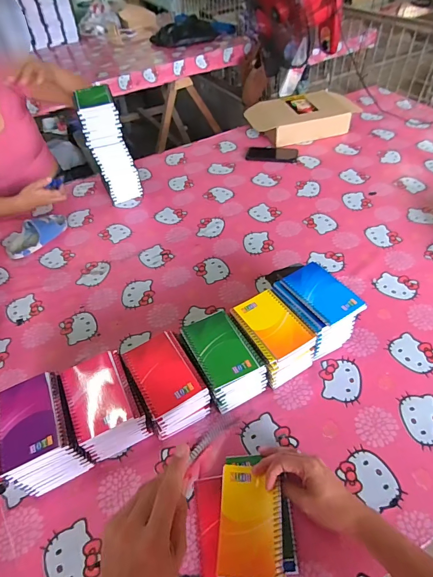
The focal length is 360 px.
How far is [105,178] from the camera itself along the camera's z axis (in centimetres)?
102.3

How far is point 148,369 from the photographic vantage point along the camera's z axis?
0.567m

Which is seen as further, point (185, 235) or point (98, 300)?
point (185, 235)

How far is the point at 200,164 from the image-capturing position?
3.957ft

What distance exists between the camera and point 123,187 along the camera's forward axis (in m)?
1.056

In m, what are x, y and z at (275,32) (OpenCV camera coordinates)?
(0.300, -1.309, 1.823)

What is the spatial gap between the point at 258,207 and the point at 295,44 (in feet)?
4.357

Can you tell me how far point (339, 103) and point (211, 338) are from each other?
3.694ft

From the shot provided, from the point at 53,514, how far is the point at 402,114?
1585mm

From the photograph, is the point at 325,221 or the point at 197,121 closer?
the point at 325,221

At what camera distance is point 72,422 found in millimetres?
526

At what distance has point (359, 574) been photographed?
18.13 inches

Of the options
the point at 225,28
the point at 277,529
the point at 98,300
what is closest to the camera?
the point at 277,529

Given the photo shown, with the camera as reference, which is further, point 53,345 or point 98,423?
point 53,345

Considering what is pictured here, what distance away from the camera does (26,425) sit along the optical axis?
0.514 meters

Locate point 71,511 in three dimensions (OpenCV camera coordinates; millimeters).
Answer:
(-217, 335, 534)

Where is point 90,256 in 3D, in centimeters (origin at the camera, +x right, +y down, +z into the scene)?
(-32.5, -8.4, 92.4)

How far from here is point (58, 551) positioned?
502 mm

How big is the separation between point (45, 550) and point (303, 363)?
473 millimetres

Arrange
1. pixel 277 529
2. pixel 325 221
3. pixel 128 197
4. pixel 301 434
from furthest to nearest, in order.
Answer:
pixel 128 197
pixel 325 221
pixel 301 434
pixel 277 529

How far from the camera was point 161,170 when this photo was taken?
120.0cm

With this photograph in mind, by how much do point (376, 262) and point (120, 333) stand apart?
0.597 metres

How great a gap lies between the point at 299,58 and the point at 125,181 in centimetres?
134.5
